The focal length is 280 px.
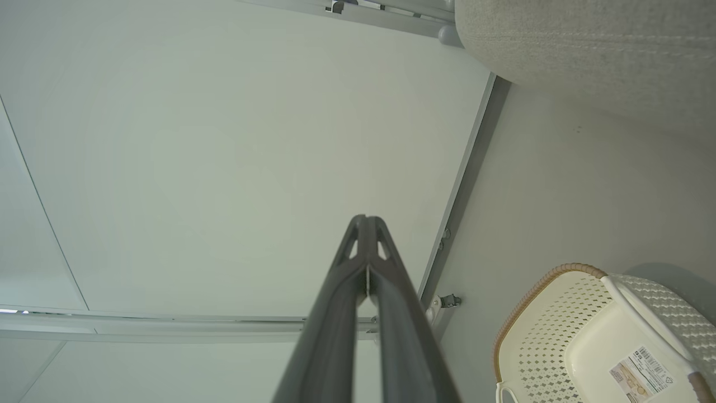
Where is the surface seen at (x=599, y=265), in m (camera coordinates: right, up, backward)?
(0.417, -0.111, -0.459)

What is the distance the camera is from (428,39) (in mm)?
636

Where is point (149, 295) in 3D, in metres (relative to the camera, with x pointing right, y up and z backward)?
(-0.713, -0.322, -0.915)

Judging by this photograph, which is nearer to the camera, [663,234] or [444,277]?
[663,234]

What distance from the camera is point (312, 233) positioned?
0.858m

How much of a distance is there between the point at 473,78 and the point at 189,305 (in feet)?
3.764

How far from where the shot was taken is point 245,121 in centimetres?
68.5

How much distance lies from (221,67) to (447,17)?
1.745 feet

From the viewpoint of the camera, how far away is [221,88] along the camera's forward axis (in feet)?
2.115

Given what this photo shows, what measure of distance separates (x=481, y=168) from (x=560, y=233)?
325mm

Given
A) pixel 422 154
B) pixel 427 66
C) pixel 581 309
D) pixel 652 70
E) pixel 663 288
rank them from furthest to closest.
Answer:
1. pixel 422 154
2. pixel 427 66
3. pixel 581 309
4. pixel 663 288
5. pixel 652 70

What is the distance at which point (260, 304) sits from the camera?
3.218 feet

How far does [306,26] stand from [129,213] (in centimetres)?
70.6

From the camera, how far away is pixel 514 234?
2.187 feet

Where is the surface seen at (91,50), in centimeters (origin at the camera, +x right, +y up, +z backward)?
(-59.2, 33.4, -57.4)

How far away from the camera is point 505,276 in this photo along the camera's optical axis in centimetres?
68.7

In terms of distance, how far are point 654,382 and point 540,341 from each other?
15.4 centimetres

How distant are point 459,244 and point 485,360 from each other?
33.9 cm

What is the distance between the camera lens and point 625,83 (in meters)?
0.170

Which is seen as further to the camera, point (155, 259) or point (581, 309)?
point (155, 259)

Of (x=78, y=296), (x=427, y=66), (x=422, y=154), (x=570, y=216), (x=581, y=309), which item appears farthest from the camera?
(x=78, y=296)

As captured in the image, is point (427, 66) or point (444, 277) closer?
point (427, 66)

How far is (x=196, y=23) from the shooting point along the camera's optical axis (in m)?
0.579
